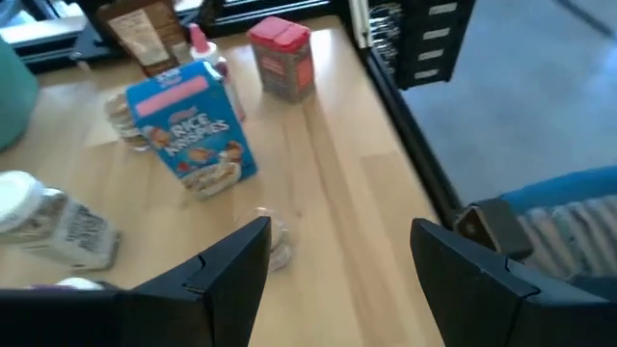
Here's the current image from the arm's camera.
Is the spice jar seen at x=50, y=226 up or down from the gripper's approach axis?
down

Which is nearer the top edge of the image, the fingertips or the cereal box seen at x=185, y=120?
the cereal box seen at x=185, y=120

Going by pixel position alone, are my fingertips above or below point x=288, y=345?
above

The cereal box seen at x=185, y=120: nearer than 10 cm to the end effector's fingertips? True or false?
false

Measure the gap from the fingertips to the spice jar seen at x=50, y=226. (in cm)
approximately 24.3 cm

